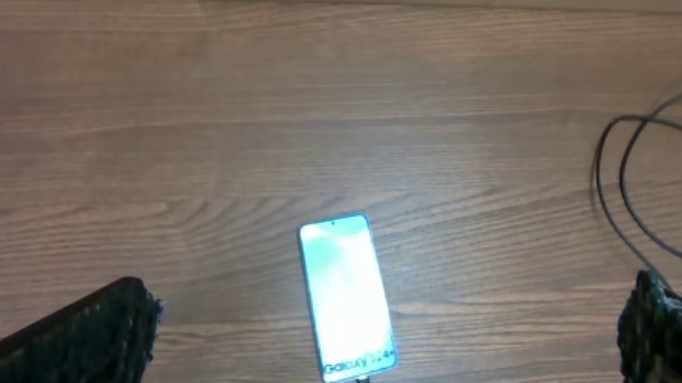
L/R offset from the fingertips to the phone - left 5.3 cm
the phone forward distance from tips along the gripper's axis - 32.0 cm
